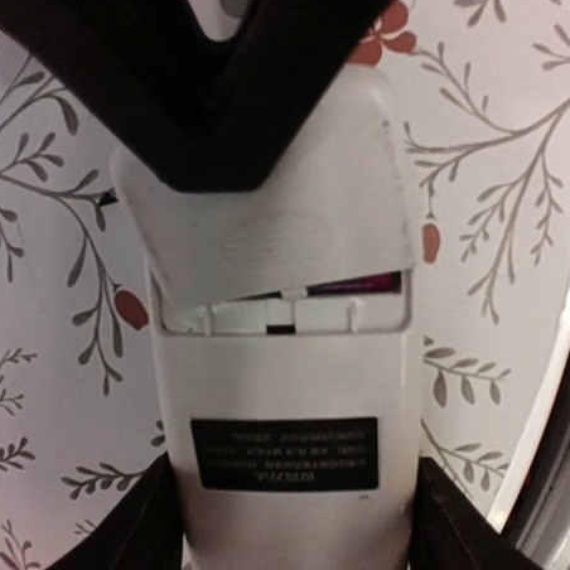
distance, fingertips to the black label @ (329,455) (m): 0.02
